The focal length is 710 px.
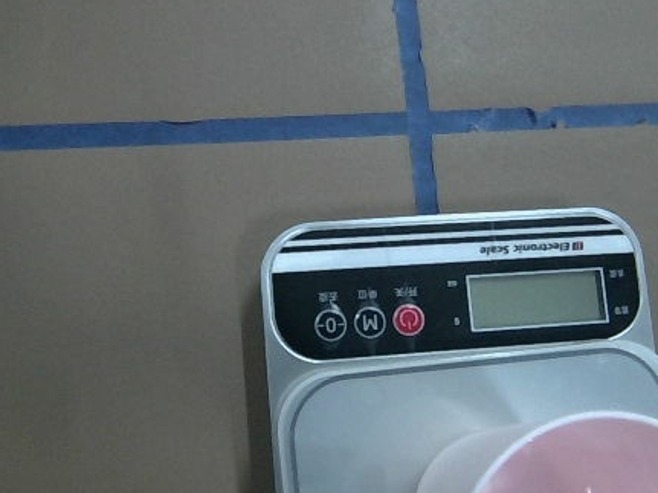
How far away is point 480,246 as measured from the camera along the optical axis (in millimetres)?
271

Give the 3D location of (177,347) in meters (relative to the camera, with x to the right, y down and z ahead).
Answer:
(-0.058, 0.038, 0.270)

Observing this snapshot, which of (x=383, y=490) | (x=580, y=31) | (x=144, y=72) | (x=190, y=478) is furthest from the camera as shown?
(x=580, y=31)

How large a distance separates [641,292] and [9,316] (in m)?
0.241

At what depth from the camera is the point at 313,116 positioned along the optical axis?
29.2 centimetres

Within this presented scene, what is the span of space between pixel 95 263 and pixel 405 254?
0.118 m

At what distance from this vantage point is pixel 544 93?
11.99 inches

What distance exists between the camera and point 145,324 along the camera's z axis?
0.888 ft

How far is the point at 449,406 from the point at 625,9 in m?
0.195

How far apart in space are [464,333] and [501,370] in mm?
21

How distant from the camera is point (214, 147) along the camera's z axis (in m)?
0.285

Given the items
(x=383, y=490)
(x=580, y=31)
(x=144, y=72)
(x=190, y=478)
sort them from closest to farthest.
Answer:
(x=383, y=490), (x=190, y=478), (x=144, y=72), (x=580, y=31)

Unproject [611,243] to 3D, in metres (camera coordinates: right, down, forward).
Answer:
(0.110, -0.001, 0.276)

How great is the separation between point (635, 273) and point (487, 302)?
0.200ft

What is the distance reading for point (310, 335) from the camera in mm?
258

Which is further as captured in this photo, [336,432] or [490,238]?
[490,238]

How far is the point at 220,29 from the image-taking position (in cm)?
29.4

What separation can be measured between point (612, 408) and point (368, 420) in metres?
0.089

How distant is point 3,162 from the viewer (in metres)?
0.276

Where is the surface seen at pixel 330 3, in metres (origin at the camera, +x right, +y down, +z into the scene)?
(0.001, -0.101, 0.301)

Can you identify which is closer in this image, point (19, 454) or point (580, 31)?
point (19, 454)

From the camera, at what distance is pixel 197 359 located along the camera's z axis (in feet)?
0.886

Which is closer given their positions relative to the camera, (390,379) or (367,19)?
(390,379)
